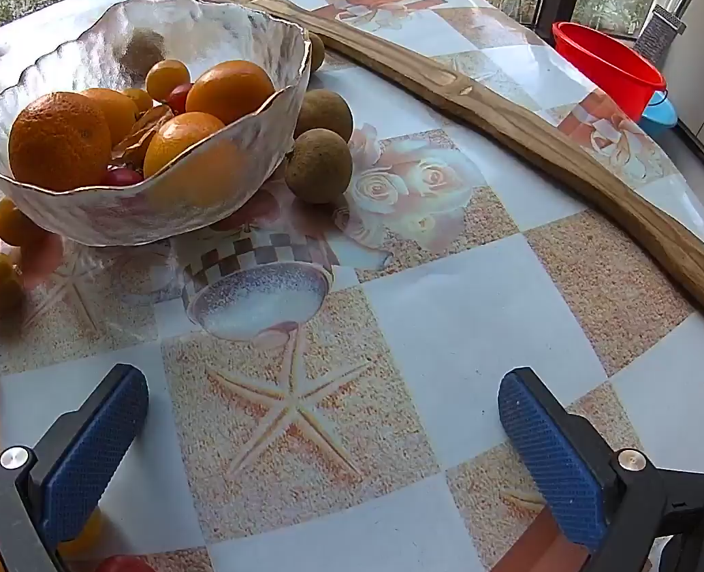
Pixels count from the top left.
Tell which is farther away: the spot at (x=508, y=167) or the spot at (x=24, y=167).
spot at (x=508, y=167)
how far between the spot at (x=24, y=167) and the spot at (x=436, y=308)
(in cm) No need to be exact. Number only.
13
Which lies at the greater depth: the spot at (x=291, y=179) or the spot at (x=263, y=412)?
spot at (x=291, y=179)
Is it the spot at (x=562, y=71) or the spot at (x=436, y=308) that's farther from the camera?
spot at (x=562, y=71)
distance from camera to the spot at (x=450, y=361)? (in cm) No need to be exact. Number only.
12
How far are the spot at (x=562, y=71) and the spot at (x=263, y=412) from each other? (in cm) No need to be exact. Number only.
25
